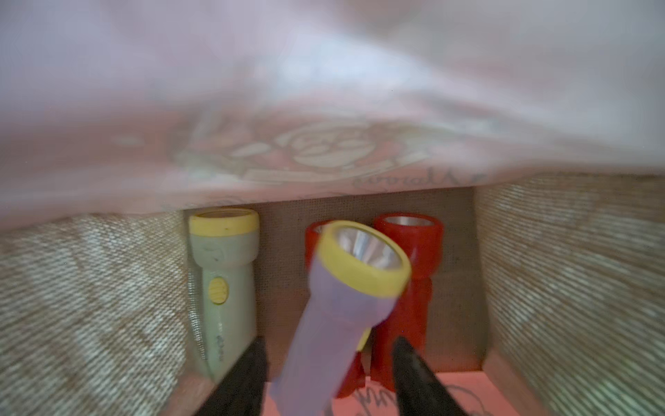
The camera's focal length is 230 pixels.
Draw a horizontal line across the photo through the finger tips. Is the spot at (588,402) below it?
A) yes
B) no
A)
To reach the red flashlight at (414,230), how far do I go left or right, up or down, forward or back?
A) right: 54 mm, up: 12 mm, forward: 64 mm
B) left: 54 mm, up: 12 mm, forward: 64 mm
A)
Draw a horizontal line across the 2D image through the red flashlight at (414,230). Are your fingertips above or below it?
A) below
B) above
A)
